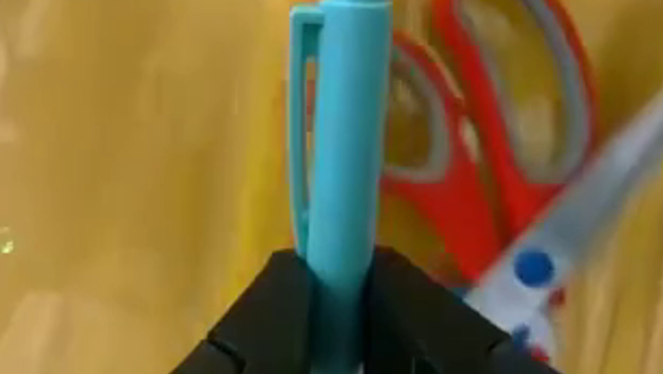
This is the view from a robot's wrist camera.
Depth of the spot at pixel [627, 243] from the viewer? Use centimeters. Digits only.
21.9

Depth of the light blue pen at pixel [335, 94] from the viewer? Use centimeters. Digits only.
9.3

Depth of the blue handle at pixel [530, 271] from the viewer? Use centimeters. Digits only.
20.4

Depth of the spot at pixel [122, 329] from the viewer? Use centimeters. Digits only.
22.4

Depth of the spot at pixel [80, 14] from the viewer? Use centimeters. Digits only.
22.1

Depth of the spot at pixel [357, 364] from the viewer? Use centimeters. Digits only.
10.0

